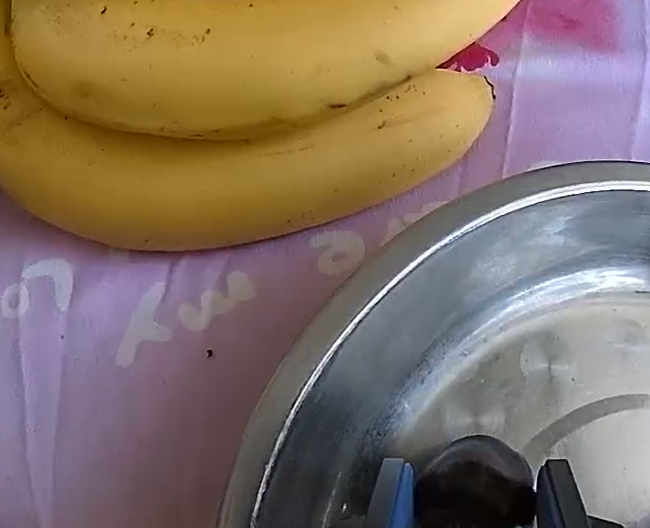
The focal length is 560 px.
The spot at (405, 508) and the spot at (268, 185): which of them is farther from the lens?
the spot at (268, 185)
The spot at (500, 449) and the spot at (495, 307): which of them is farther from the lens?
the spot at (495, 307)
The spot at (110, 227) and the spot at (382, 498): which of them is farther from the lens?
the spot at (110, 227)
What's the camera depth reading for the spot at (484, 277), in mm?
~140 millimetres
What is the distance between the spot at (405, 508) and the spot at (382, 498), measured point to point, in mm?
~6 millimetres
Q: distance between the spot at (110, 227) and the spot at (484, 277), in mm?
~104 millimetres
From the spot at (500, 449), how far is the spot at (268, 185), in mm?
~91 millimetres
